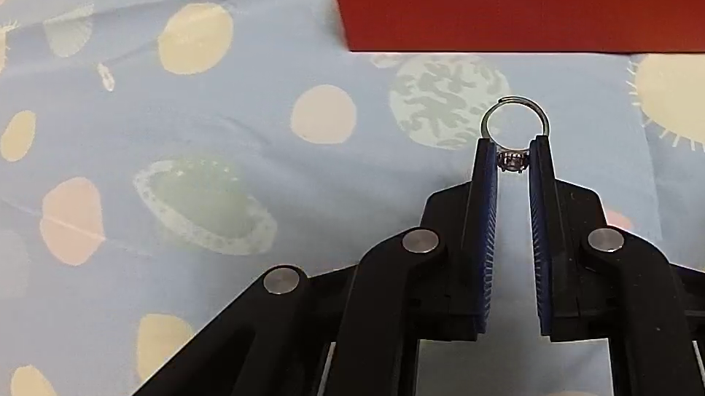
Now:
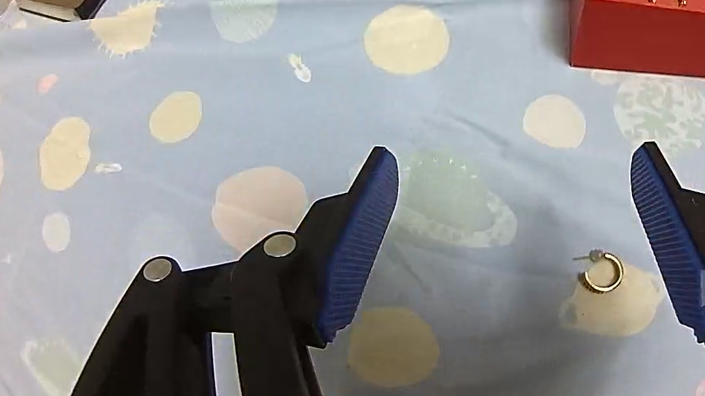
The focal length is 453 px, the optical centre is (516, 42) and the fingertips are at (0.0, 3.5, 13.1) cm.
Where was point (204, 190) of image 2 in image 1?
[35, 204]
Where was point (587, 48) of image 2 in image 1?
[356, 29]
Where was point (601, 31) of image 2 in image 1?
[376, 9]
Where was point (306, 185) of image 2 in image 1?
[101, 194]
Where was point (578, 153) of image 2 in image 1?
[345, 149]
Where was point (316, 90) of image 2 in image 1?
[116, 98]
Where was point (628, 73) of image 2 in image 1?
[416, 53]
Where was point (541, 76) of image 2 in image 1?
[316, 65]
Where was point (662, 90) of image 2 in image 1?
[450, 71]
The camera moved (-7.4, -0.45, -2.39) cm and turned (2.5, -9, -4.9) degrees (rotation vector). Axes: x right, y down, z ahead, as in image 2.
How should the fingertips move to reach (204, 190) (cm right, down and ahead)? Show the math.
Same point in image 1: (35, 204)
Lens distortion: too large to triangulate
Depth by eye ≈ 16.5 cm
Right of the camera ≈ -14.5 cm
Down from the camera ≈ 6.9 cm
From the fingertips = (right, down, depth) - fingertips = (-14.5, 6.9, 16.5) - (0.0, 3.5, 13.1) = (-14.5, 3.4, 3.4) cm
Between the fingers? no
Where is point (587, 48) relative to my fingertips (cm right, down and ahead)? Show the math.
Same point in image 1: (356, 29)
Lens distortion: small
Corrected for the turn = (356, 29) rotated by (-2.5, 9, 4.9) degrees = (433, 39)
Disparity in x = 433 - 587 = -154 px
Pixels from centre = 433 - 516 = -83 px
Depth = (focal length · move right - pixels from centre · move ahead) / disparity = (453 · (-7.4) - (-83) · (-2.39)) / (-154) = (-3352.2 - 198.37) / (-154) = -3550.57 / (-154) = 23.1 cm
Right of the camera = (x - centre x) · depth / focal length = (587 - 516) · 23.1 / 453 = 3.6 cm
Down from the camera = (y - centre y) · depth / focal length = (48 - 42) · 23.1 / 453 = 0.3 cm
From the fingertips = (right, down, depth) - fingertips = (3.6, 0.3, 23.1) - (0.0, 3.5, 13.1) = (3.6, -3.2, 10.0) cm
Between the fingers? no
